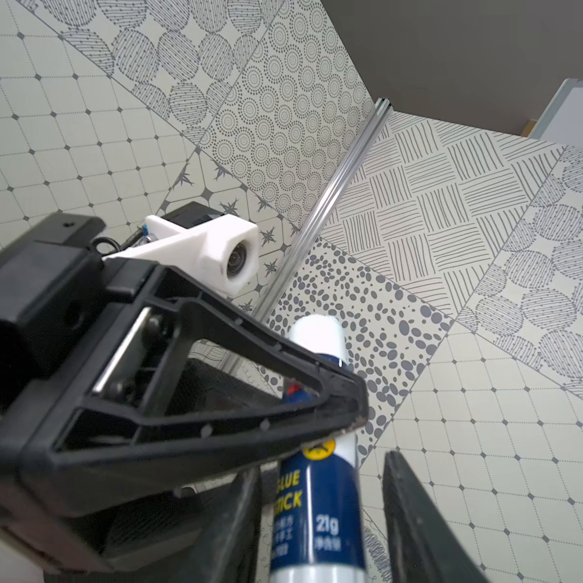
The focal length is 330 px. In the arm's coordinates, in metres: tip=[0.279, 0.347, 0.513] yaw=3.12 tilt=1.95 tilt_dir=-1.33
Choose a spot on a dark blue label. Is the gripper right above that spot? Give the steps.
Dark blue label: pixel (319, 505)
Going straight down, the gripper lands at: (321, 471)
Offset right in the image ≈ 0.000 m
Offset up in the image ≈ -0.013 m
Image right, in the arm's axes = (cos(yaw), sin(yaw)) = (cos(3.12), sin(3.12)) = (-1.000, 0.022)
Image up, in the arm's axes = (-sin(yaw), cos(yaw)) = (-0.022, -1.000)
Move = offset right * image right + offset up * image up = 0.000 * (-1.000, 0.022) + (-0.013) * (-0.022, -1.000) = (0.000, 0.013) m
New position = tip + move = (0.279, 0.347) + (0.000, 0.013) = (0.279, 0.360) m
Length of the move = sqrt(0.000^2 + 0.013^2) = 0.013 m
Lined up (within 0.02 m)? 0.013 < 0.02, so yes
